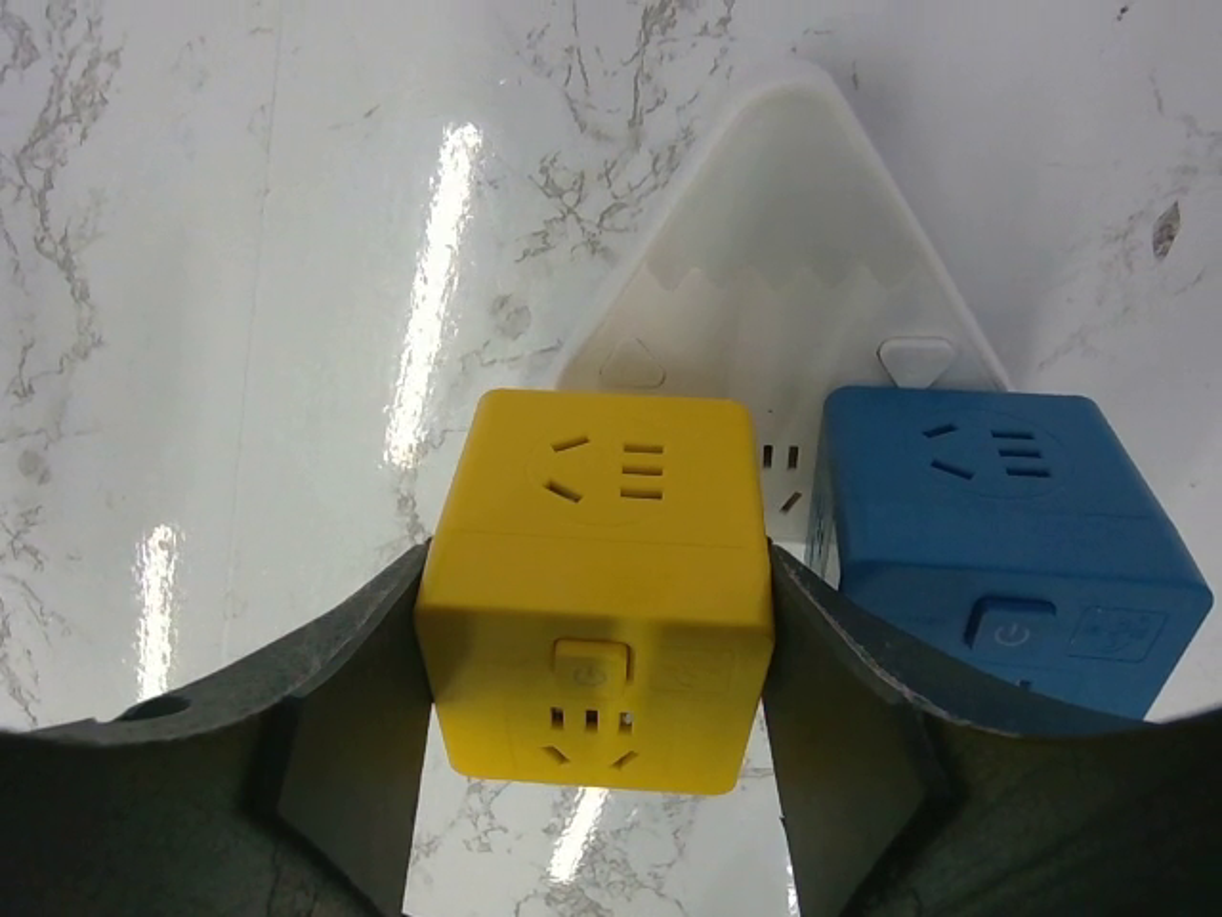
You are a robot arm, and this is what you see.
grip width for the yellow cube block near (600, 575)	6 centimetres
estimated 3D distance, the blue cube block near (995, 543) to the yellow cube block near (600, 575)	7 centimetres
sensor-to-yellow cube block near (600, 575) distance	12 centimetres
